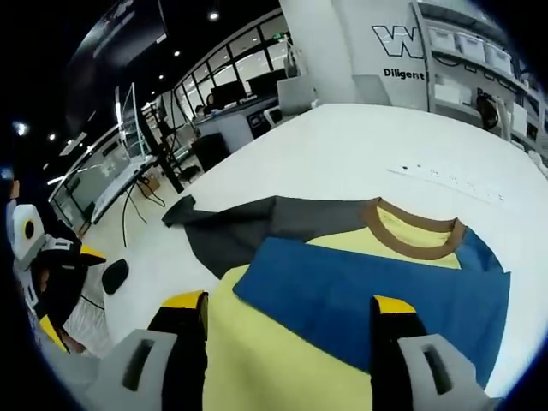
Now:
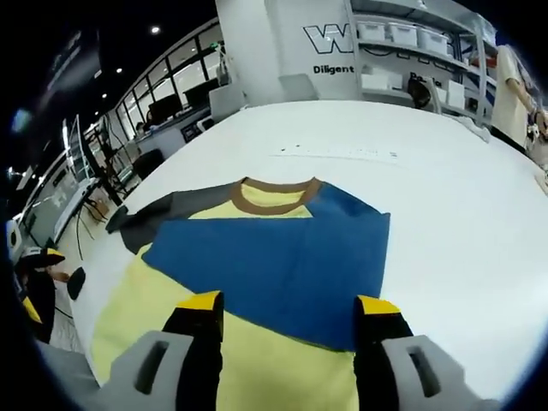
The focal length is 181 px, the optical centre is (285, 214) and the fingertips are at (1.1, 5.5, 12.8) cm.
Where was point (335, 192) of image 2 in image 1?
[475, 240]
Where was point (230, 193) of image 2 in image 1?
[364, 217]
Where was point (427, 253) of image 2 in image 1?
out of view
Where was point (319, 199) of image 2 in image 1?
[464, 246]
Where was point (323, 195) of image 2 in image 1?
[467, 242]
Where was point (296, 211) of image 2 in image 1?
[447, 260]
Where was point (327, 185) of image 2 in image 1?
[469, 230]
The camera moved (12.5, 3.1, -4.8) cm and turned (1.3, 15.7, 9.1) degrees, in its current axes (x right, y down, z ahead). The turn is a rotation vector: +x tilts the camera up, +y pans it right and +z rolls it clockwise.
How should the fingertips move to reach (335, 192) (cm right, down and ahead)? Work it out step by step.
In image 1: (475, 240)
Lens distortion: too large to triangulate
Depth by eye ≈ 22.8 cm
Right of the camera ≈ 6.5 cm
Down from the camera ≈ -2.9 cm
Offset = (right, down, depth) - fingertips = (6.5, -2.9, 22.8) - (1.1, 5.5, 12.8) = (5.4, -8.4, 10.0) cm
Would closing now pinch that exact spot? no
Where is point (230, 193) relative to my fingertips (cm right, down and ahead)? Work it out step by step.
In image 1: (364, 217)
Lens distortion: too large to triangulate
Depth by eye ≈ 27.9 cm
Right of the camera ≈ -8.7 cm
Down from the camera ≈ -3.3 cm
Offset = (right, down, depth) - fingertips = (-8.7, -3.3, 27.9) - (1.1, 5.5, 12.8) = (-9.8, -8.8, 15.1) cm
Would closing now pinch that exact spot? no
